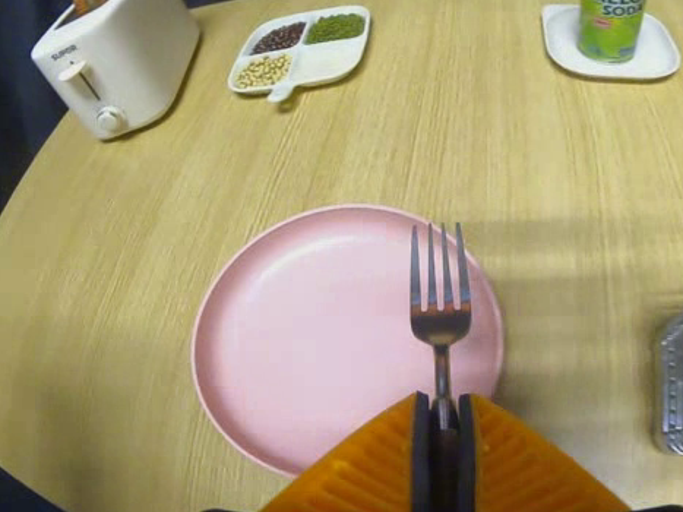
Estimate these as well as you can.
[request] Which one's further back, the pale wooden tabletop seen at x=552, y=158 or the spot at pixel x=597, y=261? Answer in a sentence.
[reply] Between the pale wooden tabletop seen at x=552, y=158 and the spot at pixel x=597, y=261, the greater distance from the camera belongs to the pale wooden tabletop seen at x=552, y=158.
[request] Give me the direct distance from the round pink plate seen at x=316, y=334 to the pale wooden tabletop seen at x=552, y=158. Report lengths in meters. No need to be exact. Answer in a sentence.
[reply] The straight-line distance between the round pink plate seen at x=316, y=334 and the pale wooden tabletop seen at x=552, y=158 is 0.22 m.
[request] Range to the round pink plate seen at x=316, y=334 (meters)? No need to be exact. Answer in a sentence.
[reply] In camera coordinates, the round pink plate seen at x=316, y=334 has a depth of 0.30 m.
[request] Compare the depth of the spot at pixel x=73, y=19 and the spot at pixel x=379, y=300; which is closer to the camera? Answer in a sentence.
[reply] When the spot at pixel x=73, y=19 and the spot at pixel x=379, y=300 are compared by distance to the camera, the closer is the spot at pixel x=379, y=300.
[request] Now determine: the spot at pixel x=123, y=389 or the spot at pixel x=679, y=429, which is farther from the camera? Answer in a sentence.
[reply] Of the spot at pixel x=123, y=389 and the spot at pixel x=679, y=429, the more remote from the camera is the spot at pixel x=123, y=389.
[request] Range to the spot at pixel x=356, y=326 (meters)? No need to be exact. Answer in a sentence.
[reply] The z-distance from the camera to the spot at pixel x=356, y=326 is 0.30 m.
[request] Let me know the depth of the spot at pixel x=634, y=182. Report lengths in meters. No need to be exact. Answer in a sentence.
[reply] The camera is separated from the spot at pixel x=634, y=182 by 0.29 m.
[request] distance from the spot at pixel x=379, y=300 to the spot at pixel x=679, y=429 (meters)? No need to be exact. Answer in a sentence.
[reply] distance from the spot at pixel x=379, y=300 to the spot at pixel x=679, y=429 is roughly 0.20 m
